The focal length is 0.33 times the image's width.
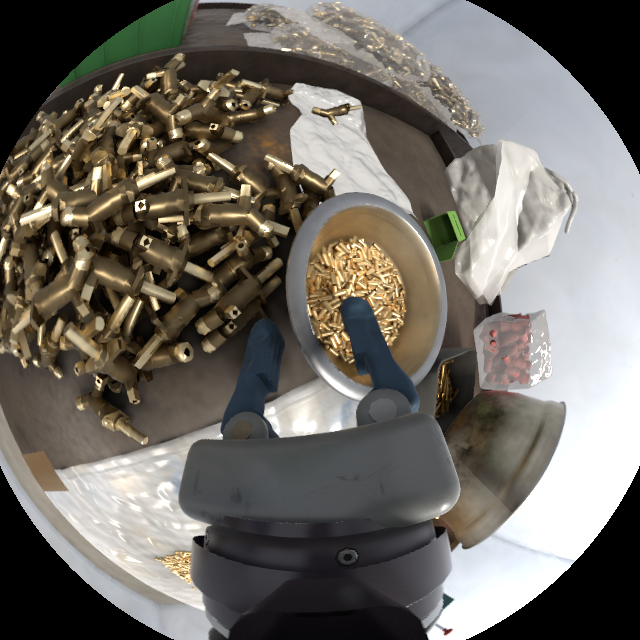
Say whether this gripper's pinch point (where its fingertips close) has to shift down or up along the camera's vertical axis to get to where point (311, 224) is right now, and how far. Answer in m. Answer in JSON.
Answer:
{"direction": "up", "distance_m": 0.056}

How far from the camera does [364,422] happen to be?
0.059 metres

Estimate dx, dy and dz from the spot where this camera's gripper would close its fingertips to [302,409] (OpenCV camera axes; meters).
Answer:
(-0.009, 0.067, 0.032)

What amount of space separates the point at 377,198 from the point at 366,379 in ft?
0.431

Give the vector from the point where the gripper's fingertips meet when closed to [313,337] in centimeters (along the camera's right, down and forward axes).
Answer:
(0.2, 0.6, -1.4)

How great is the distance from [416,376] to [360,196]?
0.453ft

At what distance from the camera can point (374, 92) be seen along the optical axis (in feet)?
0.592

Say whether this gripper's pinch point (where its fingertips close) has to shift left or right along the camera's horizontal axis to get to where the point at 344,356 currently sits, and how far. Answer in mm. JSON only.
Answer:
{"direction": "right", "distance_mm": 23}

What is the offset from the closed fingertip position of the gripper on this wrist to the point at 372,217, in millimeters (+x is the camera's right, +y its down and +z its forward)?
(46, -82, 25)

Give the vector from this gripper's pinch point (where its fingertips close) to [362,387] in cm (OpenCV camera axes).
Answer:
(3.1, 3.9, 0.1)

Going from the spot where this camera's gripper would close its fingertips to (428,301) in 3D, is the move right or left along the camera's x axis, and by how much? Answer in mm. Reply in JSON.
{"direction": "right", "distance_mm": 105}

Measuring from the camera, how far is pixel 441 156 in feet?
0.996

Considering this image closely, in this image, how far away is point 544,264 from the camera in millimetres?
487

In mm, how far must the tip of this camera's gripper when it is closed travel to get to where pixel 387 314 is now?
78

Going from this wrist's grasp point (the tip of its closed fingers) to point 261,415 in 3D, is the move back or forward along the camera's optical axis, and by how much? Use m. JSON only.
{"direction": "back", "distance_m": 0.047}

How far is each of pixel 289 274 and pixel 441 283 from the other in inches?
5.53

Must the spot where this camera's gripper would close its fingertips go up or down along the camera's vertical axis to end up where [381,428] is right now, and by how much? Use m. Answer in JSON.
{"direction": "down", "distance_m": 0.022}

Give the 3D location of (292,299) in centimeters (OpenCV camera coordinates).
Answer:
(-1.4, -1.0, 10.4)

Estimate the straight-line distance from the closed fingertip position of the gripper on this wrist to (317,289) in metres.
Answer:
0.034

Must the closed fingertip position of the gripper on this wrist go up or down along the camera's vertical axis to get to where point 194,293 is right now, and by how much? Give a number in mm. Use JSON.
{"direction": "up", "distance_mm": 18}
